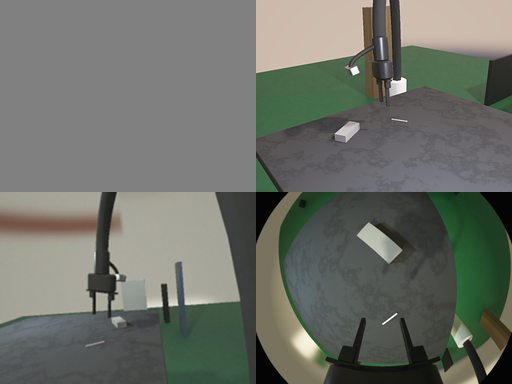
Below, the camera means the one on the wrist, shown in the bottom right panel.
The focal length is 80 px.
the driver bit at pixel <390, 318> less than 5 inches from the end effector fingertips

Yes

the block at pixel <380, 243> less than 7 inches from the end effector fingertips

Yes

